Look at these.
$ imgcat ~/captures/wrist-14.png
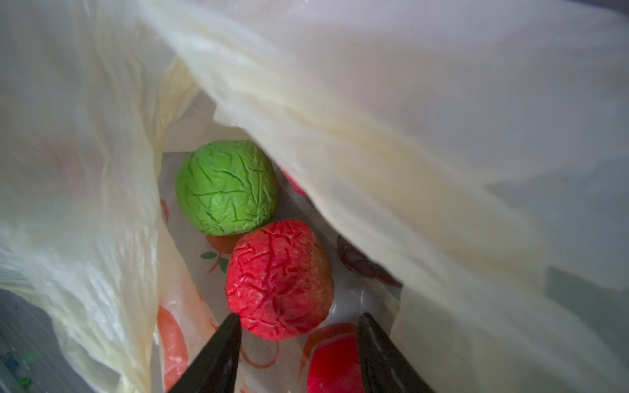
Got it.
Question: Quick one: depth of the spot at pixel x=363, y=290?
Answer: Estimated at 150 millimetres.

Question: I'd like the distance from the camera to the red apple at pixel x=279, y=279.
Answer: It's 108 millimetres away.

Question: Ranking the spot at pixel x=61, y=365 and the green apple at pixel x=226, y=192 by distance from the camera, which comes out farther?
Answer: The spot at pixel x=61, y=365 lies farther out.

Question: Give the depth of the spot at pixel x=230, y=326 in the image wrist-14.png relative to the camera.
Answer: About 82 millimetres from the camera.

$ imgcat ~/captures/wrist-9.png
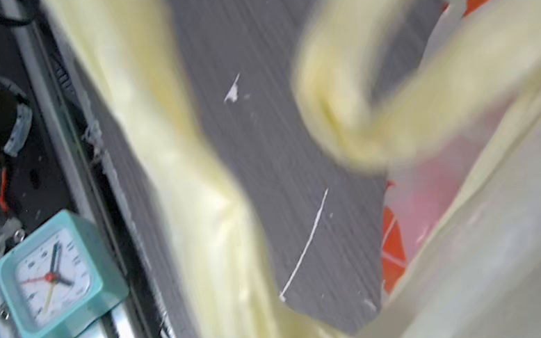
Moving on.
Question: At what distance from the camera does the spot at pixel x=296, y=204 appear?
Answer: Looks like 299 millimetres.

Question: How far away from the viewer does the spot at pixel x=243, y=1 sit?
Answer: Looks like 369 millimetres.

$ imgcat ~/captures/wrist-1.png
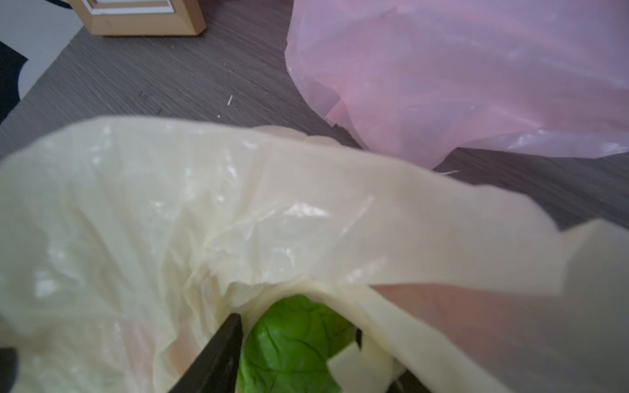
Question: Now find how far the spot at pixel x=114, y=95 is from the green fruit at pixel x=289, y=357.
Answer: Looks like 299 millimetres.

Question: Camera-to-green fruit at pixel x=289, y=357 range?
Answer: It's 85 millimetres away.

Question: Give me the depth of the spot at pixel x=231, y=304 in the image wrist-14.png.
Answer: Roughly 113 millimetres from the viewpoint.

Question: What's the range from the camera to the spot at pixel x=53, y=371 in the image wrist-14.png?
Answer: Around 207 millimetres.

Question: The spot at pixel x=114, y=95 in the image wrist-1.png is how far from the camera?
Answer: The camera is 237 millimetres from the spot at pixel x=114, y=95 in the image wrist-1.png.

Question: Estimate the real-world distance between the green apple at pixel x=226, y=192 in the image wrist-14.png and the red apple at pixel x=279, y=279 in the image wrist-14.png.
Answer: approx 52 millimetres

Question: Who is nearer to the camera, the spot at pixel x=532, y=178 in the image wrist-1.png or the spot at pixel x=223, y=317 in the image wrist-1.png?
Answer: The spot at pixel x=223, y=317 in the image wrist-1.png is closer.

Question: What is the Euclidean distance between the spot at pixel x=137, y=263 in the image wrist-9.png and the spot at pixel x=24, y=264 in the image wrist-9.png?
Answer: approx 72 millimetres

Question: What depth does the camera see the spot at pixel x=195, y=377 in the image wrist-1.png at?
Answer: Approximately 62 millimetres.

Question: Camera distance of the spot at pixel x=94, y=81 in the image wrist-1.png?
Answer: It's 250 millimetres away.

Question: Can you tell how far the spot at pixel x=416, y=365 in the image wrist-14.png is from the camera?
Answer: I'd estimate 139 millimetres.

